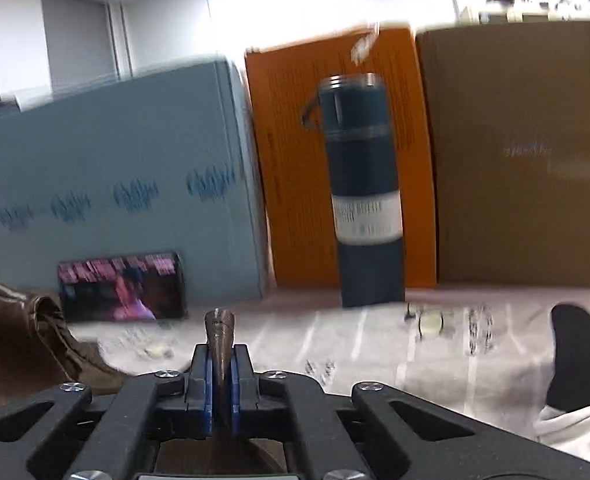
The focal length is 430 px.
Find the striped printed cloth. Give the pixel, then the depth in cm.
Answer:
[376, 347], 33.6 cm

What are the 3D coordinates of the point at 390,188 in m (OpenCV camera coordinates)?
(0.084, -0.044, 0.373)

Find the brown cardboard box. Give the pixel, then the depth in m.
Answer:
(568, 155), 0.357 m

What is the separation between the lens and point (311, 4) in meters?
3.732

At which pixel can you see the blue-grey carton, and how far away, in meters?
(92, 178), 0.448 meters

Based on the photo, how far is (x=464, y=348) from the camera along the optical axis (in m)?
0.311

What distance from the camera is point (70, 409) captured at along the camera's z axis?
7.1 centimetres

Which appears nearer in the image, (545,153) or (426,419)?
(426,419)

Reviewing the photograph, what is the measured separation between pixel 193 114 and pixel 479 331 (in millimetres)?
342

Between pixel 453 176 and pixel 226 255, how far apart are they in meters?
0.252

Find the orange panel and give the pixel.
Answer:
(289,155)

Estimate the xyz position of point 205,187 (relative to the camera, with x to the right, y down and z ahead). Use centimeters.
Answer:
(-9.3, -5.6, 44.8)

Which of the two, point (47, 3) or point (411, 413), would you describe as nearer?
point (411, 413)

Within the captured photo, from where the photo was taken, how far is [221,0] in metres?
3.879

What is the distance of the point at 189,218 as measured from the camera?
456 millimetres

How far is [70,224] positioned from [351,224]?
320 millimetres

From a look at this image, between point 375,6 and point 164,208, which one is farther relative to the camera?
point 375,6

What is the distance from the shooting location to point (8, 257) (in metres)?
0.473

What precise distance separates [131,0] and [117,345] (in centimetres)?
480.5

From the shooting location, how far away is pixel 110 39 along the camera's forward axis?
396.4cm

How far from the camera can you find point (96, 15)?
12.234ft
